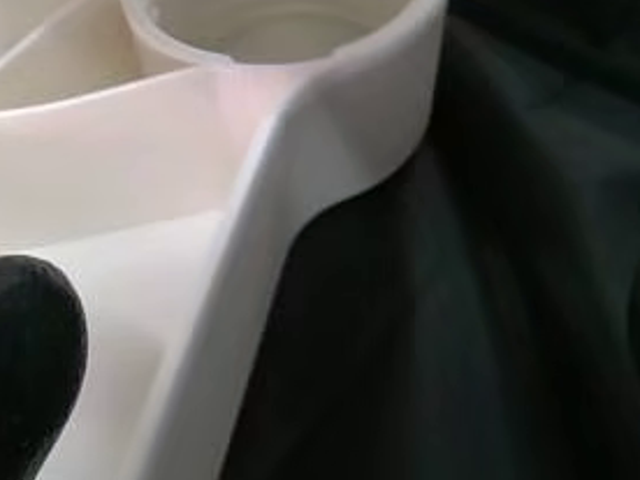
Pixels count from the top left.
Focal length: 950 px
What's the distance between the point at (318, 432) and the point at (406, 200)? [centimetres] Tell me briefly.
Approximately 4.9 cm.

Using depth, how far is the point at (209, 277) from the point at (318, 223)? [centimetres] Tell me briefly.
Around 5.3 cm.

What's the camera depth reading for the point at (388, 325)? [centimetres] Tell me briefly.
Depth: 15.9 cm.

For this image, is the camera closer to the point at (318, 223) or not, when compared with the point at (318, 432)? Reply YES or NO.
NO

